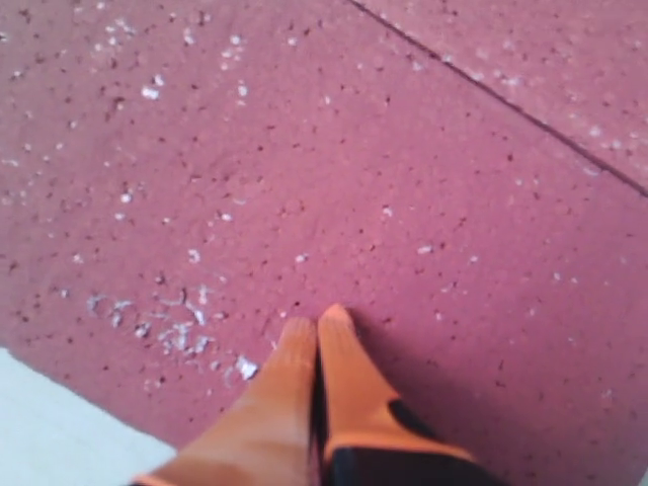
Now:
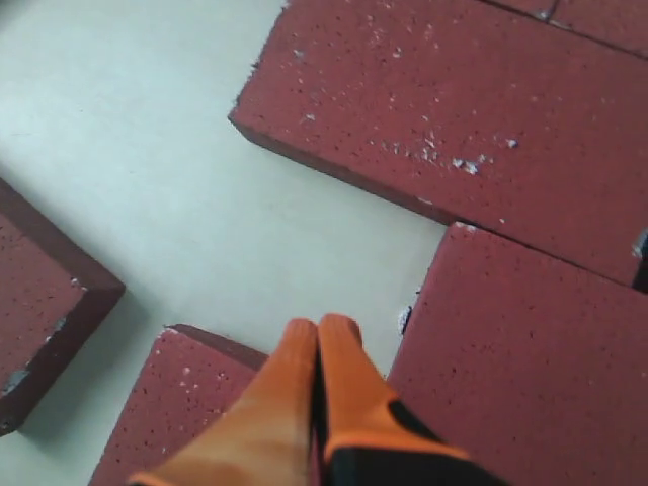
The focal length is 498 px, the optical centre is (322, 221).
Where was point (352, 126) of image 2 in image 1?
out of view
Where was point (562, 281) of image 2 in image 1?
out of view
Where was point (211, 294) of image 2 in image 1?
out of view
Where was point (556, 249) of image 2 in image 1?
out of view
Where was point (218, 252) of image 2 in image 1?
out of view
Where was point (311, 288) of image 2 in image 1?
out of view
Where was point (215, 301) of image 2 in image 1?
out of view
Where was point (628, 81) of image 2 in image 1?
out of view
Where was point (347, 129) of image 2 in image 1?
out of view
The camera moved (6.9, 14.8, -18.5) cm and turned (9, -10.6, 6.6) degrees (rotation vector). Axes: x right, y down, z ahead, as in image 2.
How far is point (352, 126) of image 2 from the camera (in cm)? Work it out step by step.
In image 1: out of view, so can't triangulate
Depth by eye ≈ 28.7 cm
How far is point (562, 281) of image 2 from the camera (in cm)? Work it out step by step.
In image 1: out of view, so can't triangulate
Depth by eye ≈ 26.1 cm
